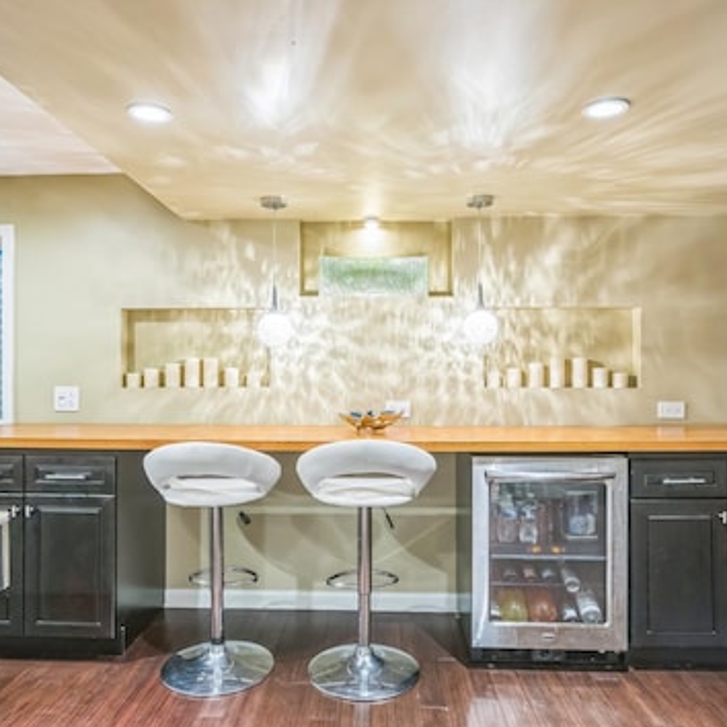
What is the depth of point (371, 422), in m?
2.91
